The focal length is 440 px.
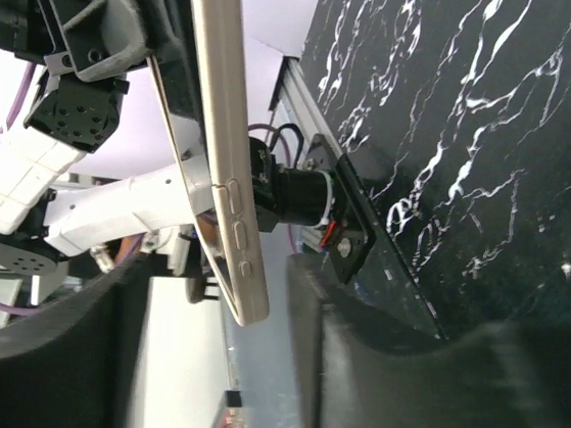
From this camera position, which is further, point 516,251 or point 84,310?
point 516,251

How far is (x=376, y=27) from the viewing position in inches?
17.83

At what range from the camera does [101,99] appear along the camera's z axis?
301 millimetres

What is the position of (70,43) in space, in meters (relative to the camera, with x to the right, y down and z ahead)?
(-0.096, -0.076, 0.187)

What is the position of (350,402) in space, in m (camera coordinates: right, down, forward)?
(0.013, 0.040, 0.095)

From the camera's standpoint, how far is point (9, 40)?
0.27m

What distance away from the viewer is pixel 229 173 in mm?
121

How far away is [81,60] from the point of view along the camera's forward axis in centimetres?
19.0

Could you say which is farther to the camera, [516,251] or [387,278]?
[387,278]

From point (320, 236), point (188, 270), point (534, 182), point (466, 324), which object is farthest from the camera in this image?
point (188, 270)

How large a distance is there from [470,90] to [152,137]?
566 mm

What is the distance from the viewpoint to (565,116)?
0.25m

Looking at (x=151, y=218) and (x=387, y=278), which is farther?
(x=151, y=218)

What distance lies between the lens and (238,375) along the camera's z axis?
2.703 feet

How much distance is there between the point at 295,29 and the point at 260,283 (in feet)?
2.03

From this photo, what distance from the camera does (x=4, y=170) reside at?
1.204 feet

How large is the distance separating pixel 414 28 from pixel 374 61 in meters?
0.07

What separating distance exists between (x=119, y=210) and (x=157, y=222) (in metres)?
0.04

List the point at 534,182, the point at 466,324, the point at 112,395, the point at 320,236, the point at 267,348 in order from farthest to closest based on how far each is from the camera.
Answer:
1. the point at 267,348
2. the point at 320,236
3. the point at 466,324
4. the point at 534,182
5. the point at 112,395

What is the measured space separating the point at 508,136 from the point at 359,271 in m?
0.20

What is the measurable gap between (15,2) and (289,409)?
0.52 metres

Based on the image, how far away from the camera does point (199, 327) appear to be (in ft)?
8.32

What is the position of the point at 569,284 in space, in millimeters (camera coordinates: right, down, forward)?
(142, 35, 237)
